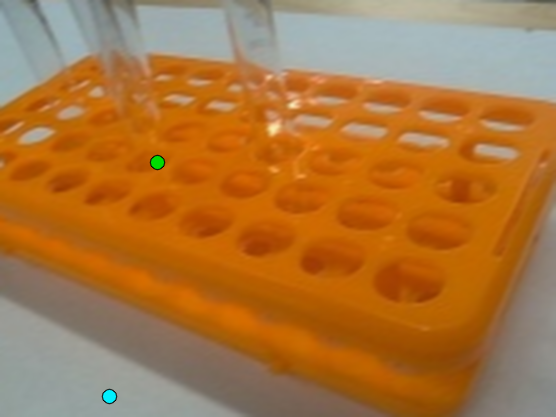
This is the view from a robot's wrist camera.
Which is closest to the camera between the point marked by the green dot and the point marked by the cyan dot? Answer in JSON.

{"estimate": "point marked by the cyan dot"}

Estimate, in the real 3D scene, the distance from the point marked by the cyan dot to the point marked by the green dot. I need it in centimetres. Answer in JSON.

{"estimate_cm": 8.9}

